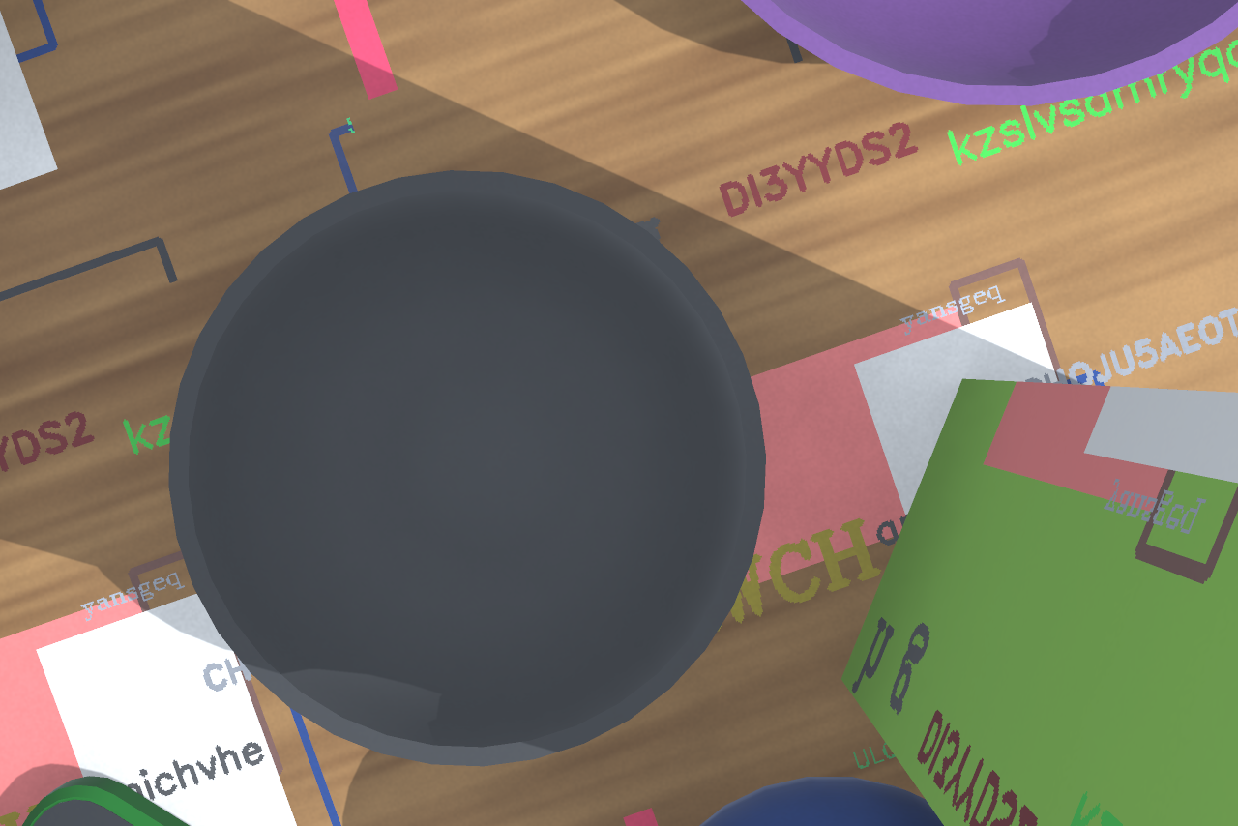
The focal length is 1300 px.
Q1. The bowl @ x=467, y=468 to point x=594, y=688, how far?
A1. Around 1.7 inches

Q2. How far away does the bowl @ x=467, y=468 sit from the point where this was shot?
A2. Around 8.8 inches

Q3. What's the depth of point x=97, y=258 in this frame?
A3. Around 8.9 inches

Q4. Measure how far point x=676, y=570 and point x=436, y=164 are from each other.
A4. Around 3.2 inches

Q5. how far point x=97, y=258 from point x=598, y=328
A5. Around 3.5 inches

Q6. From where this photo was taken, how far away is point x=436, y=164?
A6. Around 8.9 inches

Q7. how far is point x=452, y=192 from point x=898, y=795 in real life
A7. Around 4.5 inches

